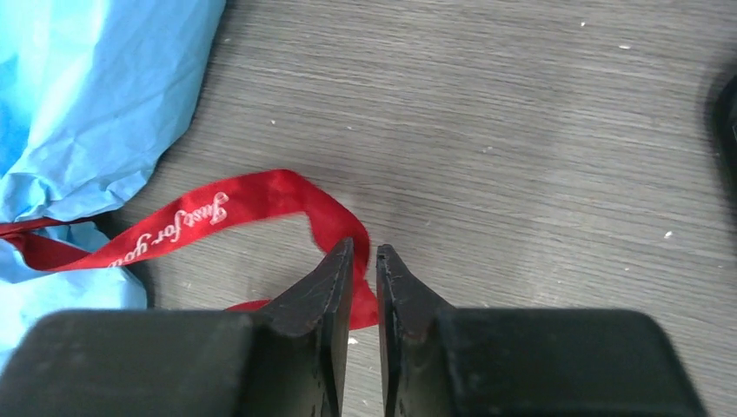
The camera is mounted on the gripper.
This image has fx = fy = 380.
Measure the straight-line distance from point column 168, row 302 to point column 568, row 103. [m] Around 0.255 m
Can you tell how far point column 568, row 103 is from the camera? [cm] Around 18.0 cm
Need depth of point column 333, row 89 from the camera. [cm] Around 20.2 cm
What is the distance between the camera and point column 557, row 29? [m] Around 0.178 m
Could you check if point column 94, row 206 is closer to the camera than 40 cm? Yes
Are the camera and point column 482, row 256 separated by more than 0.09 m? Yes
